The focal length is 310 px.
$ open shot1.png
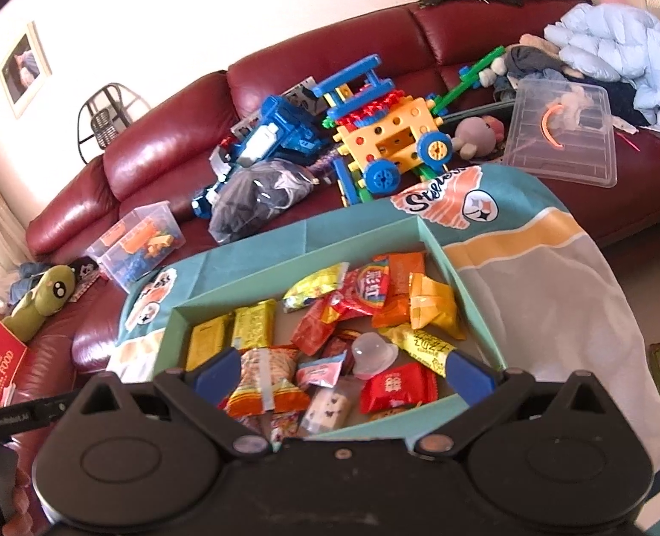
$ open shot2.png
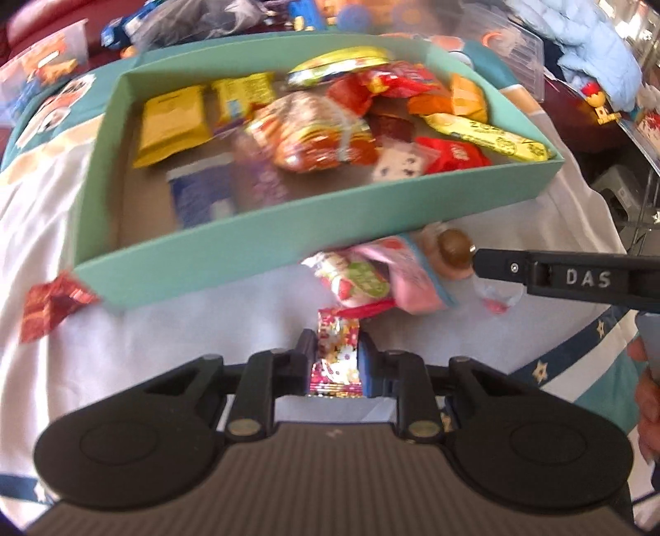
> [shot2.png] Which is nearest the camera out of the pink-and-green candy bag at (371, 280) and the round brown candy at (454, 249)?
The pink-and-green candy bag.
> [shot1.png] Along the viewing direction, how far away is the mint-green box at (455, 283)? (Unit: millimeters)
306 mm.
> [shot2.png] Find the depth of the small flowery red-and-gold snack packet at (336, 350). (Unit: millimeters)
135 mm.
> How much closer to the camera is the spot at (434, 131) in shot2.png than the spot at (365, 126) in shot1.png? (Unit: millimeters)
265 mm.
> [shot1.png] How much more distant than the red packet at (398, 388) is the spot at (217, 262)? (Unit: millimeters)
332 mm.
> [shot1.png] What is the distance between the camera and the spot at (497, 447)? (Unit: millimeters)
49 mm.
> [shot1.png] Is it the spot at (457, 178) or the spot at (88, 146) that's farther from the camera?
The spot at (88, 146).
